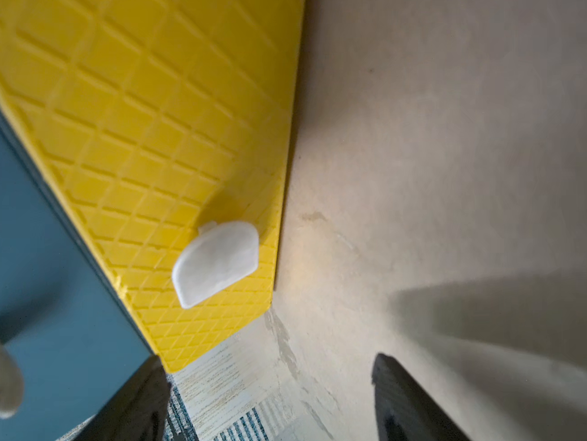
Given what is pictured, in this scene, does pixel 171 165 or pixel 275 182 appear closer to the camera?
pixel 171 165

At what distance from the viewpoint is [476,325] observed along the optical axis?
8.1 cm

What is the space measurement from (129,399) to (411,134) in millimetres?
90

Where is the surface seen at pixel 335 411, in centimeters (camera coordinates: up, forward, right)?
(-10.8, 19.3, 2.4)

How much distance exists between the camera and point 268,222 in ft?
0.419

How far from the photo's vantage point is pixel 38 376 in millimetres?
114

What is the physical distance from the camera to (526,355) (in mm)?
73

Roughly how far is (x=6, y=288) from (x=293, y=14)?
0.105 metres

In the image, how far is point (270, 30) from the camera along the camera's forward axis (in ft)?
0.243

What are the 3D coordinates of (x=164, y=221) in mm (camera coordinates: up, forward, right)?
(0, 92, -41)

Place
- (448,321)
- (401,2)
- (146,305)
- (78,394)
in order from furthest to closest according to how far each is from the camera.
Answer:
(78,394) → (146,305) → (448,321) → (401,2)

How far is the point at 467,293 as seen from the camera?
7.9cm

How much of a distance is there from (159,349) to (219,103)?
4.39 inches

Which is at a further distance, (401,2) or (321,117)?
(321,117)

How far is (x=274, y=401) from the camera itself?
1.148 ft

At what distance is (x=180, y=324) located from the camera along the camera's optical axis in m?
0.136

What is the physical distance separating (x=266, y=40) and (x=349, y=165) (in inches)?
1.60

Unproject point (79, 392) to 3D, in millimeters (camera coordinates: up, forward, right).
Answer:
(-74, 136, -100)

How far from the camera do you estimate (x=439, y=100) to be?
64 mm

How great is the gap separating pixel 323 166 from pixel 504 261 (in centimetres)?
5.6

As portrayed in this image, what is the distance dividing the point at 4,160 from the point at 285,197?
96 mm

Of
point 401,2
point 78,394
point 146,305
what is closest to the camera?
point 401,2
